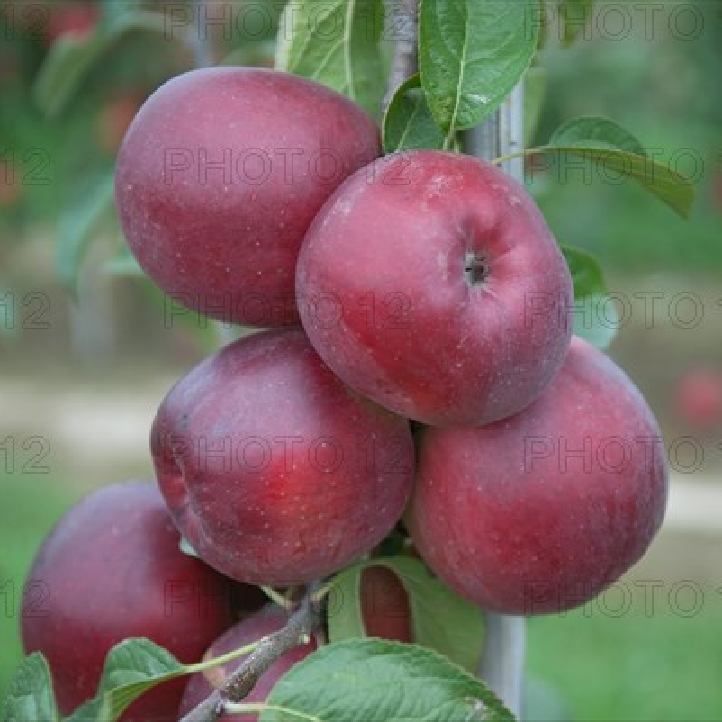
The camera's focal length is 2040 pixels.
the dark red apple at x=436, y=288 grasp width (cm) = 7
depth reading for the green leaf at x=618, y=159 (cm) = 58
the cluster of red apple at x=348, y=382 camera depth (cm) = 55
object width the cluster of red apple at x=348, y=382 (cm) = 17
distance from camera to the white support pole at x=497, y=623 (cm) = 62
